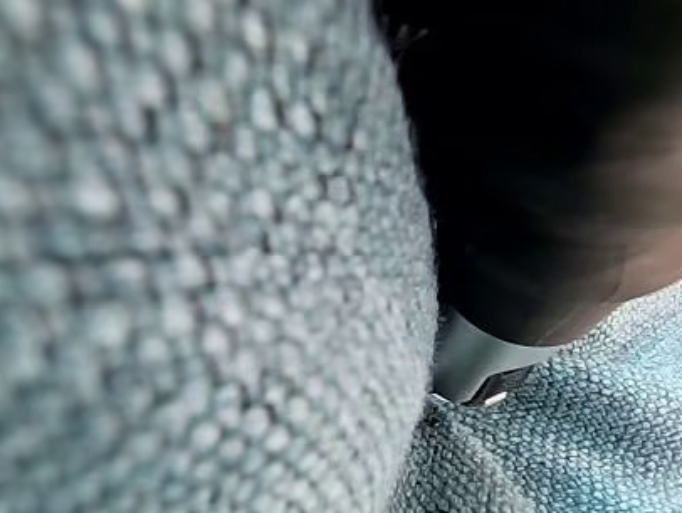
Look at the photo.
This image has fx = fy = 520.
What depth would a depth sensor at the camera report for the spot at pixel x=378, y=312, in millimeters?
The spot at pixel x=378, y=312 sits about 66 millimetres away.
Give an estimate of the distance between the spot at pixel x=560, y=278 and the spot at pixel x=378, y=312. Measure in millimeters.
About 22 millimetres, straight-line.
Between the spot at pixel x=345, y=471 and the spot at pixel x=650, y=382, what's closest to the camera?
I'd say the spot at pixel x=345, y=471.
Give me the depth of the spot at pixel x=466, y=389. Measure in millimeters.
I'd say 86 millimetres.
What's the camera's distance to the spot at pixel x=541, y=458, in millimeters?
Estimated at 86 millimetres.
